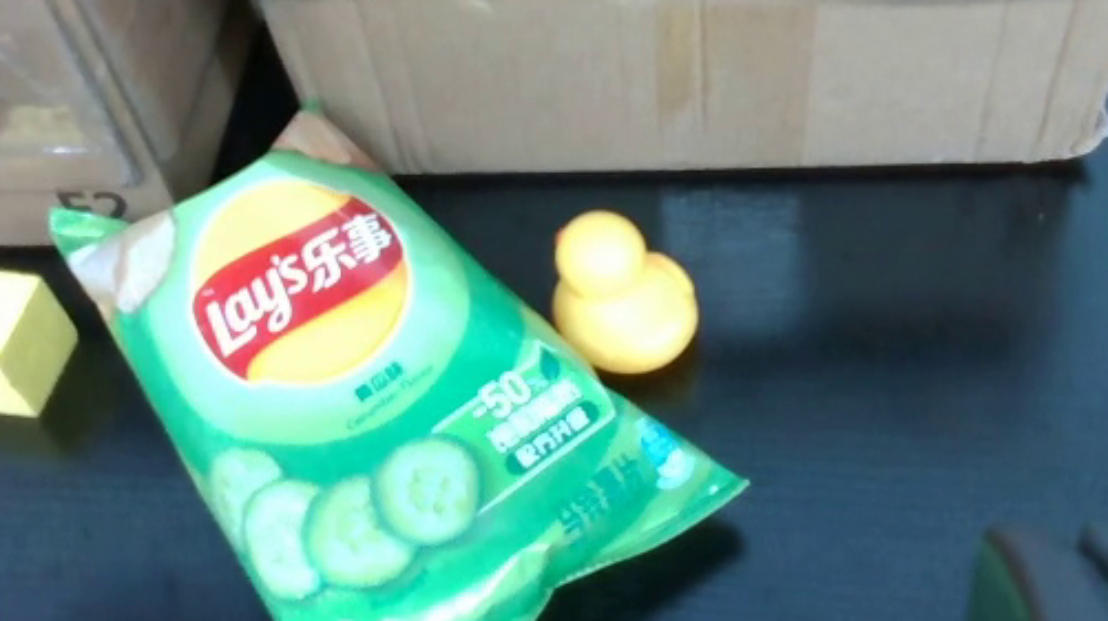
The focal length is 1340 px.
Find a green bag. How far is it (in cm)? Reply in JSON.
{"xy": [410, 465], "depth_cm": 37.3}
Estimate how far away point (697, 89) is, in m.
0.46
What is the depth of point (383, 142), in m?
0.50
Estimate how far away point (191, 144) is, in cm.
49.2
